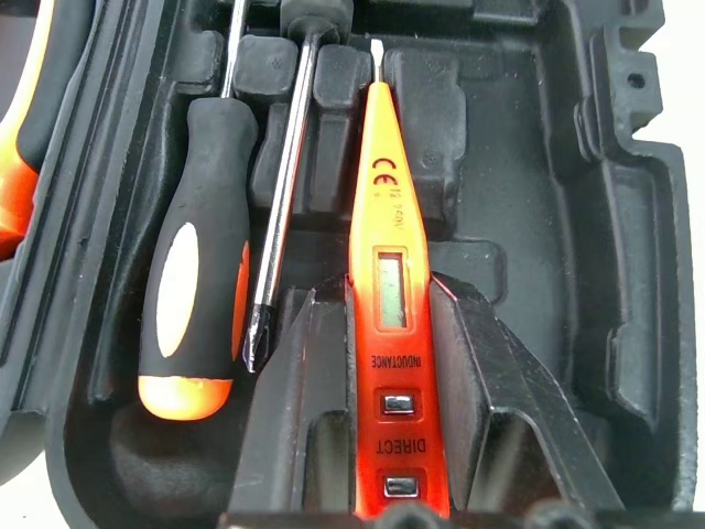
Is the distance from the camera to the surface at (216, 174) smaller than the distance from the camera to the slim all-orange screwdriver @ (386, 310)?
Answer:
no
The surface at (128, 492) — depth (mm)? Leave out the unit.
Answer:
97
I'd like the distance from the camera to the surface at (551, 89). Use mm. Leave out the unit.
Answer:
136
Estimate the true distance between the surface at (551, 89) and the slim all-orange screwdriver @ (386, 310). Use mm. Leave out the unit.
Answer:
99
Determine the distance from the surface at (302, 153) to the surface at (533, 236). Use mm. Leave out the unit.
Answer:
71
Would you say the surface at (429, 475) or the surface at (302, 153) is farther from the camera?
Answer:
surface at (302, 153)
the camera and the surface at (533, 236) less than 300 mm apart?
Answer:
yes
